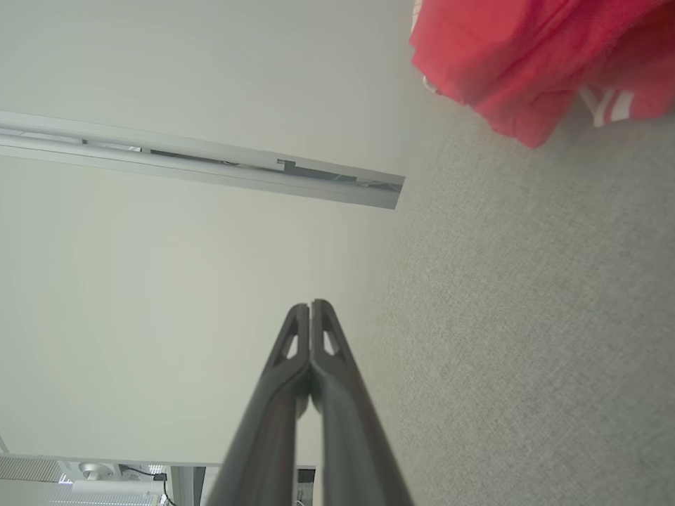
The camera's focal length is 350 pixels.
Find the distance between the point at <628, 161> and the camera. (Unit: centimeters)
14.9 cm

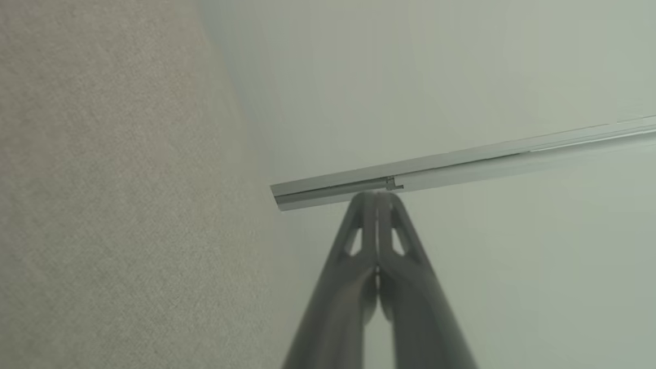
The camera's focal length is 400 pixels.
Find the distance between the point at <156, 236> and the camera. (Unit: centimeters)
25.0 cm

